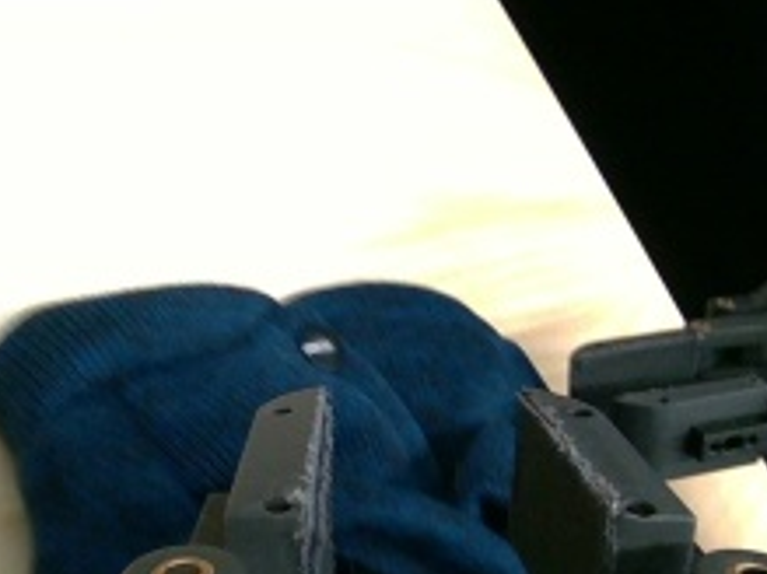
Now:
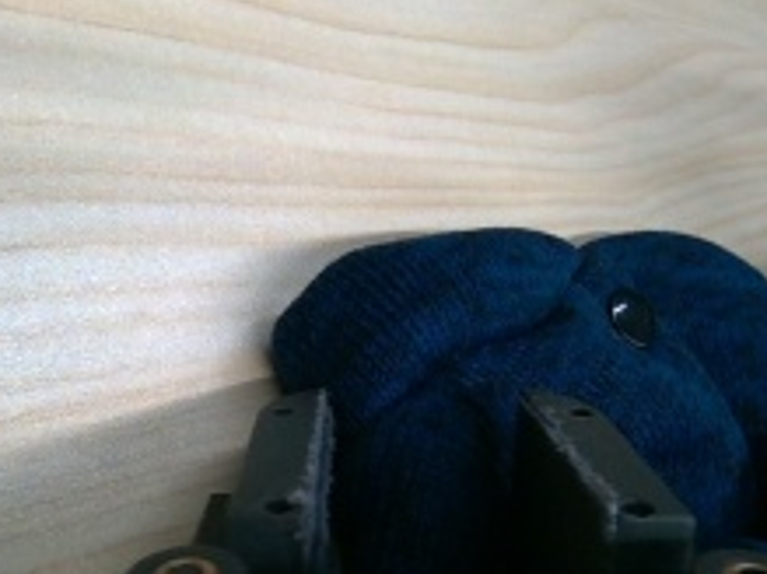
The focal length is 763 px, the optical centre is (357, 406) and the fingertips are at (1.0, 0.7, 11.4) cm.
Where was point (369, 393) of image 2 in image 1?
[38, 409]
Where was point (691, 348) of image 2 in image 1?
[379, 374]
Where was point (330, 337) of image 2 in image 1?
[10, 370]
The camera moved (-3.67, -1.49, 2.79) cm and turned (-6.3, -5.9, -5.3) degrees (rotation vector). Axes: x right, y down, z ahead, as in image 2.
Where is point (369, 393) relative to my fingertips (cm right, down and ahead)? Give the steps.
Same point in image 1: (38, 409)
Lens distortion: small
Without the rotation = (38, 409) rotated by (6.3, 5.9, 5.3) degrees = (130, 301)
Disparity in x = 130 - 369 = -239 px
Pixels from centre = 130 - 357 = -227 px
Depth = (focal length * move right - pixels from centre * move ahead) / disparity = (763 * (-3.67) - (-227) * 2.79) / (-239) = (-2800.21 - (-633.33)) / (-239) = -2166.88 / (-239) = 9.1 cm
Right of the camera = (x - centre x) * depth / focal length = (369 - 357) * 9.1 / 763 = 0.1 cm
Down from the camera = (y - centre y) * depth / focal length = (393 - 406) * 9.1 / 763 = -0.2 cm
From the fingertips = (right, down, depth) - fingertips = (0.1, -0.2, 9.1) - (1.0, 0.7, 11.4) = (-0.9, -0.9, -2.3) cm
Between the fingers? maybe
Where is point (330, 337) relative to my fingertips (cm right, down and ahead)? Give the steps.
Same point in image 1: (10, 370)
Lens distortion: small
Without the rotation = (10, 370) rotated by (6.3, 5.9, 5.3) degrees = (105, 261)
Disparity in x = 105 - 330 = -225 px
Pixels from centre = 105 - 357 = -252 px
Depth = (focal length * move right - pixels from centre * move ahead) / disparity = (763 * (-3.67) - (-252) * 2.79) / (-225) = (-2800.21 - (-703.08)) / (-225) = -2097.13 / (-225) = 9.3 cm
Right of the camera = (x - centre x) * depth / focal length = (330 - 357) * 9.3 / 763 = -0.3 cm
Down from the camera = (y - centre y) * depth / focal length = (337 - 406) * 9.3 / 763 = -0.8 cm
From the fingertips = (right, down, depth) - fingertips = (-0.3, -0.8, 9.3) - (1.0, 0.7, 11.4) = (-1.3, -1.5, -2.1) cm
Between the fingers? no
